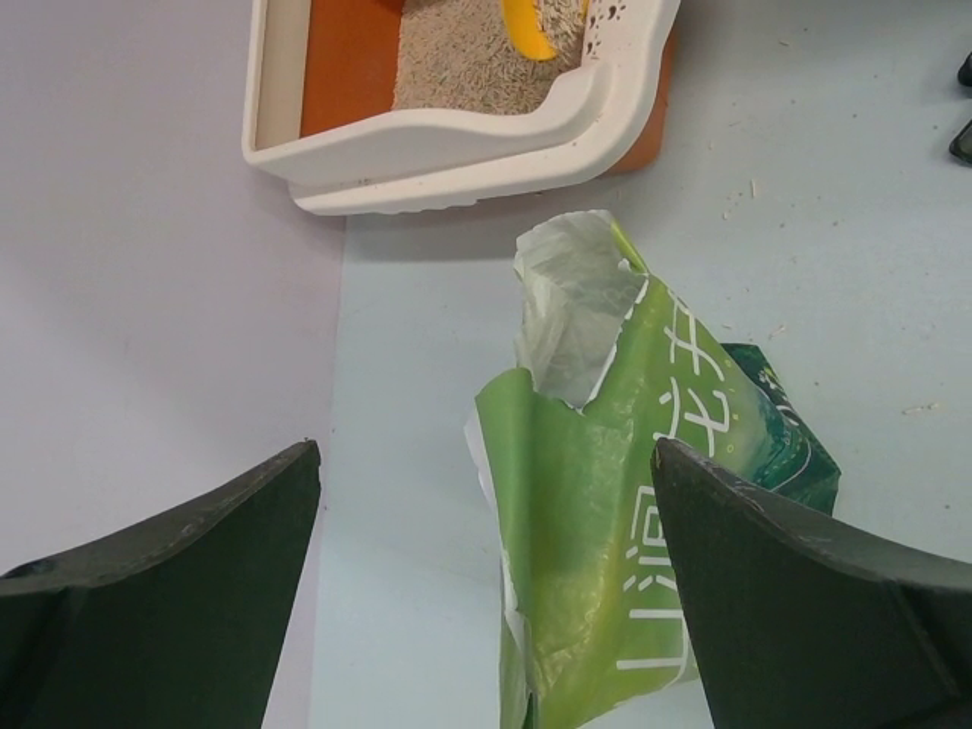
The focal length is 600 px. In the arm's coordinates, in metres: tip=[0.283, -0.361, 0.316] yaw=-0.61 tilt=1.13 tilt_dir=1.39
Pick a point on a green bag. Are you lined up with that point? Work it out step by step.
Green bag: at (618, 372)
Where the gripper would land if lowered straight down: (703, 429)
Gap right in the image ~ -0.019 m
Gap up in the image ~ 0.023 m
Image right, in the arm's axes = (cos(yaw), sin(yaw)) = (cos(-0.61), sin(-0.61)) = (0.820, -0.573)
Image up, in the arm's axes = (-sin(yaw), cos(yaw)) = (0.573, 0.820)
Move = gap right * image right + gap up * image up = -0.019 * (0.820, -0.573) + 0.023 * (0.573, 0.820) = (-0.002, 0.030) m
Goal = tip + move = (0.283, -0.361) + (-0.002, 0.030) = (0.281, -0.331) m
Length of the move = sqrt((-0.002)**2 + 0.030**2) = 0.030 m
Lined up (within 0.02 m)? 0.030 >= 0.02, so no
